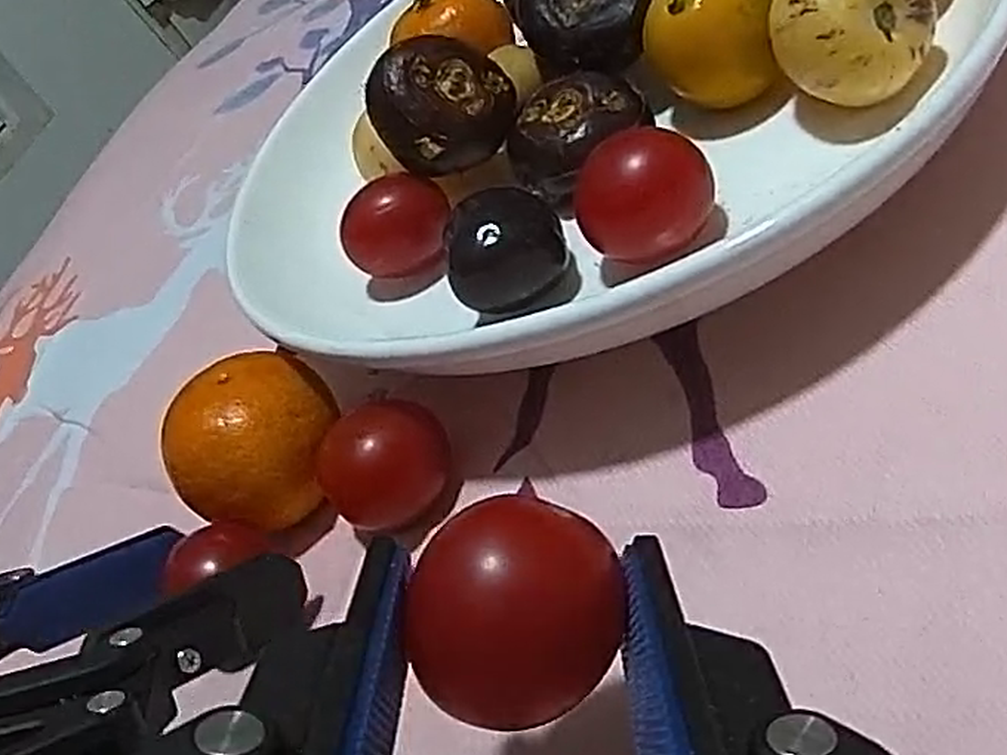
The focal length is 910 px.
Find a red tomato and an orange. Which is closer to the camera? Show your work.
Red tomato: at (511, 618), depth ≈ 10.8 cm
Orange: at (240, 431), depth ≈ 20.8 cm
Depths: 10.8 < 20.8
Closer: red tomato
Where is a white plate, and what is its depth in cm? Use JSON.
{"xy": [775, 224], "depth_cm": 15.6}
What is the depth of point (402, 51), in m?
0.243
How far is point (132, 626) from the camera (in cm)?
16.1
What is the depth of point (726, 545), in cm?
16.1
